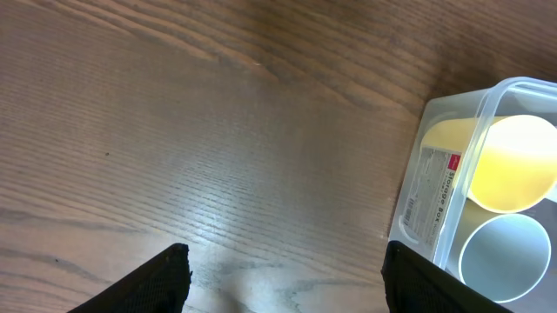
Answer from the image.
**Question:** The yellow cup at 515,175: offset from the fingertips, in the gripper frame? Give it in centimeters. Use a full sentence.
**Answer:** The gripper should go 18.9 cm to the right, 4.0 cm down and 12.6 cm forward.

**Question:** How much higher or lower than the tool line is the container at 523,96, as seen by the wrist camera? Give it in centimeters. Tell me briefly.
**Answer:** Offset is 2.3 cm up.

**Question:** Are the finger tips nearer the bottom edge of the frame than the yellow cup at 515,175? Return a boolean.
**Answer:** True.

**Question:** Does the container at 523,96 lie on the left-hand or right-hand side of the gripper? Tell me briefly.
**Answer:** It's right for the container at 523,96.

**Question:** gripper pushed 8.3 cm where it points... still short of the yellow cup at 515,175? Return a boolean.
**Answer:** true

